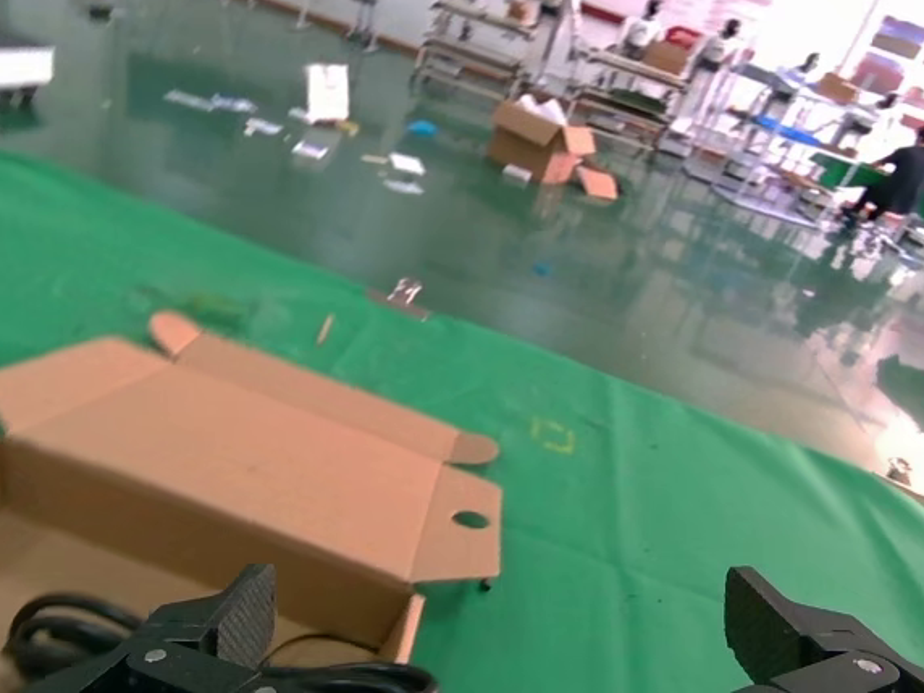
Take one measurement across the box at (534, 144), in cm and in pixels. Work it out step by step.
Actual size ~ 61.8 cm
Edge pixels: (495, 131), (579, 161)
Apparent size = sqrt((579 - 495)**2 + (161 - 131)**2) = 89 px
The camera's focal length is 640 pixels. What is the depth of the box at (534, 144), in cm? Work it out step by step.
Depth = focal length * actual size / apparent size = 640 * 61.8 / 89 = 444.4 cm
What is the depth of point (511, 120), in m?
4.156
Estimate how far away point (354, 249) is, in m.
2.730
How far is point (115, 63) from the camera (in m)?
3.877
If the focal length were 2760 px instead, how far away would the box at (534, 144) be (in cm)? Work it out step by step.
Depth = focal length * actual size / apparent size = 2760 * 61.8 / 89 = 1916.5 cm
